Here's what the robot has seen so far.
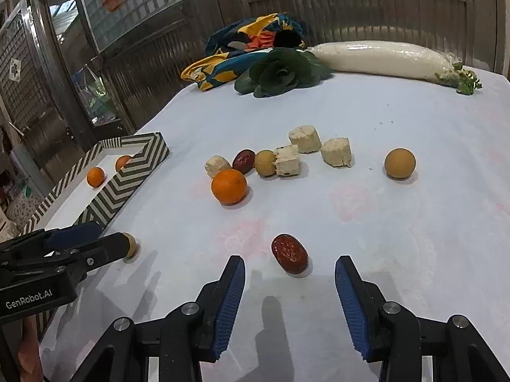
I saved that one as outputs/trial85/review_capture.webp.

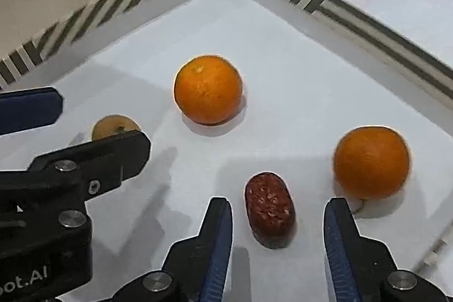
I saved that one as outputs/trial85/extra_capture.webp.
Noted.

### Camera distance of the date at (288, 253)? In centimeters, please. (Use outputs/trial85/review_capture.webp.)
Maybe 15.0 centimetres.

